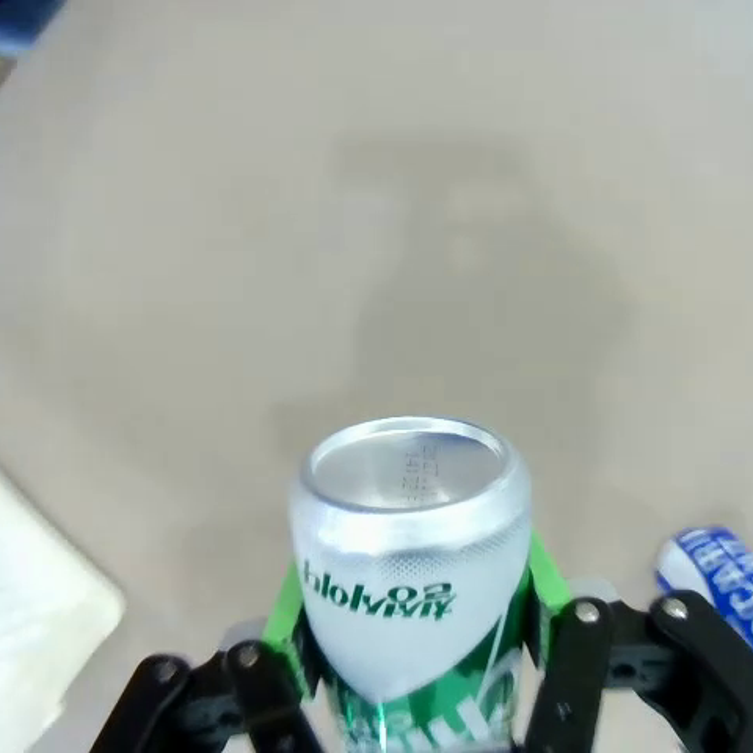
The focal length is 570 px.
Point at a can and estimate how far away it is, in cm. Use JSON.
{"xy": [413, 518], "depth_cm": 9.6}
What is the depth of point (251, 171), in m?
0.235
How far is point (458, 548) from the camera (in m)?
0.097
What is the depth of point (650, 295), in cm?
24.7
